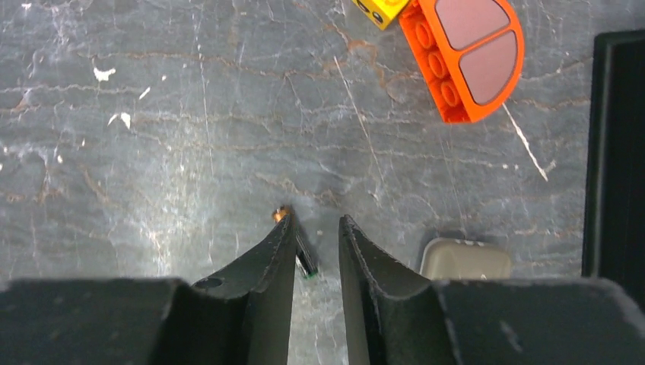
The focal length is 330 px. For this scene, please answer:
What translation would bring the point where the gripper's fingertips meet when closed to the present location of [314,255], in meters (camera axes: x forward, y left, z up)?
(0.043, 0.002, -0.025)

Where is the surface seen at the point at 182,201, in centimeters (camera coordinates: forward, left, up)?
(18.3, 7.7, -1.0)

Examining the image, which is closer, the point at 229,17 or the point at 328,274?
the point at 229,17

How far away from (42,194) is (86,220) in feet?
0.086

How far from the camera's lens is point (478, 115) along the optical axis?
0.154m

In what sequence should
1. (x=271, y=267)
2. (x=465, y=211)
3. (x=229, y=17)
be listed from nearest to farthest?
(x=271, y=267) < (x=229, y=17) < (x=465, y=211)

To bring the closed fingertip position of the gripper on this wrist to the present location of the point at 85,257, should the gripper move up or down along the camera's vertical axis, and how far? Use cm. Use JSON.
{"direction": "down", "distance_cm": 2.5}

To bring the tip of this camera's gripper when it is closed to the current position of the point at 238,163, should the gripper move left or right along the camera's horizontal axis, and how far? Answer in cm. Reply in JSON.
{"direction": "left", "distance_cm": 4.4}

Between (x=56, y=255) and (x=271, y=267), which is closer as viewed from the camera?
(x=271, y=267)

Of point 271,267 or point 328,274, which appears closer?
point 271,267

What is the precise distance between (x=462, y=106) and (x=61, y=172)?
213 millimetres

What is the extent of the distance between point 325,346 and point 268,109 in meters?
0.146

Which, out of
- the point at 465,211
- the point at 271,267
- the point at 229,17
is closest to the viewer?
the point at 271,267

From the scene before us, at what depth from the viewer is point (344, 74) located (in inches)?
6.98

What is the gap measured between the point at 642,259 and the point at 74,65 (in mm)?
314

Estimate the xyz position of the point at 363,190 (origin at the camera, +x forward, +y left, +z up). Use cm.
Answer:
(18.8, -2.4, -0.4)

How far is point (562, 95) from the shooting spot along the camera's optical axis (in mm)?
186

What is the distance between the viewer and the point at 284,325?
0.317 ft

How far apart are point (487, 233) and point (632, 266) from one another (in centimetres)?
7.3

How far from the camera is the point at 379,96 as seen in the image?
0.592ft

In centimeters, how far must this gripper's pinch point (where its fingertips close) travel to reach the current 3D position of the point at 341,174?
4.5

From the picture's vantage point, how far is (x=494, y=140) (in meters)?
0.188

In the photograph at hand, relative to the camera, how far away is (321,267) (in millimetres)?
194

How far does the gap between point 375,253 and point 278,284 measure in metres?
0.031

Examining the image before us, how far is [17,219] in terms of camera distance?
0.588 ft

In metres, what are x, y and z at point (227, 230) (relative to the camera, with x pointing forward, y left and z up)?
(0.187, 0.053, -0.026)

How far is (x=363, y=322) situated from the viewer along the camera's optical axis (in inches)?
2.49
